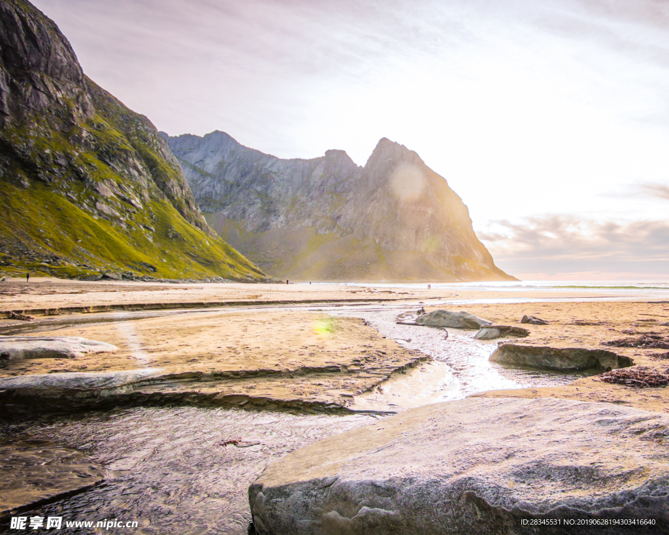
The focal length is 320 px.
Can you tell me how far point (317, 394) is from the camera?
315 inches

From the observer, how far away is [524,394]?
6.93 meters

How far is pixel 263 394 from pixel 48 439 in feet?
13.6

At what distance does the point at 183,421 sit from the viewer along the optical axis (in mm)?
6926

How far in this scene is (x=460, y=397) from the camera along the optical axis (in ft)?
26.9

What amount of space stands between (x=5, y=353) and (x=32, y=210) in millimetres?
92244

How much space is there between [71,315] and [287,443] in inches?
1047

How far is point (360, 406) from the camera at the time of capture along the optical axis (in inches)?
296

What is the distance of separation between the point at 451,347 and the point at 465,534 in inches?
495

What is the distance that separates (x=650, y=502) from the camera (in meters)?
2.14

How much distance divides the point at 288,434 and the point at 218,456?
4.34ft

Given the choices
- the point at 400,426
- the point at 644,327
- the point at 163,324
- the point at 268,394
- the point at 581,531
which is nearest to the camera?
the point at 581,531

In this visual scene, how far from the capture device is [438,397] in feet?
27.3

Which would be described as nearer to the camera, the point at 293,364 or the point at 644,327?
the point at 293,364

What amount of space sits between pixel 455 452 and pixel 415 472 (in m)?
0.58

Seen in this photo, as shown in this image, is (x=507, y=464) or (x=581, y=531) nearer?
(x=581, y=531)

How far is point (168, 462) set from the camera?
17.7 feet

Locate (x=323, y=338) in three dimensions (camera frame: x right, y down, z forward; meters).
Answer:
(-0.53, 3.29, 14.66)

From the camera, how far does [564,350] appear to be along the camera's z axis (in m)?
10.8

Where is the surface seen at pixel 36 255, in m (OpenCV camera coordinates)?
(-60.19, -2.37, 64.12)

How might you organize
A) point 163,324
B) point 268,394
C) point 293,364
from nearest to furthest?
point 268,394, point 293,364, point 163,324

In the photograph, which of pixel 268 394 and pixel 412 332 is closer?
pixel 268 394

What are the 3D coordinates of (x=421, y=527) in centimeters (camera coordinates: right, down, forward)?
(74, 221, 270)
